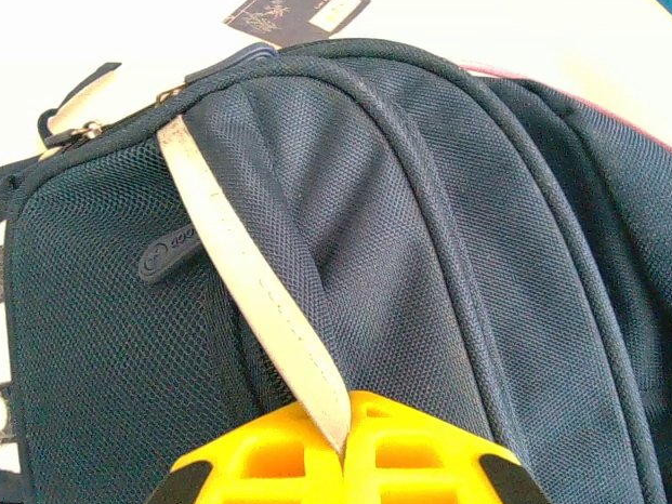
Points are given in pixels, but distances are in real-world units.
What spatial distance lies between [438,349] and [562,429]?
40mm

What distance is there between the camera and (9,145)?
0.415m

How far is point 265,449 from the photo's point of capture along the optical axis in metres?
0.071

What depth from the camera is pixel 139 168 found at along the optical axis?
0.101 metres

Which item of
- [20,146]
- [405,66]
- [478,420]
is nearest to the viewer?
[478,420]

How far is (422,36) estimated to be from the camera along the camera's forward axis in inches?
24.70

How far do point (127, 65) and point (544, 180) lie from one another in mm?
515

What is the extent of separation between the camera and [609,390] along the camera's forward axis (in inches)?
3.96

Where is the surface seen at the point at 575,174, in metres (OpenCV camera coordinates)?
(0.067, -0.022, 0.119)

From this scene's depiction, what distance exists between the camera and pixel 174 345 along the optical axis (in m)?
0.097

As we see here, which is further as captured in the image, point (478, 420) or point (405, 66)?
point (405, 66)

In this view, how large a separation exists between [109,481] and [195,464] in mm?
56

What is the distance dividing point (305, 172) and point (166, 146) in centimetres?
3.1

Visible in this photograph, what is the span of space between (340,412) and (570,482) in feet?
0.224

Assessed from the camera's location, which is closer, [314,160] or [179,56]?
[314,160]

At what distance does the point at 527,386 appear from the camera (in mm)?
101

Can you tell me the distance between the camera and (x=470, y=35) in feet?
2.156

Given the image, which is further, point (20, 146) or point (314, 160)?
point (20, 146)

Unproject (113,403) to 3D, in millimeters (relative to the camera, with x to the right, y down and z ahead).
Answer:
(-53, 36, 101)

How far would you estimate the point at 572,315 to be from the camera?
0.103 meters

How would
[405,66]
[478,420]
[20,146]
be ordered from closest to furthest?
[478,420] → [405,66] → [20,146]

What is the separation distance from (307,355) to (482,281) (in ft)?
0.176

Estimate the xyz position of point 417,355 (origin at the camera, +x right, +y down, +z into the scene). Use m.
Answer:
(0.018, 0.022, 0.092)
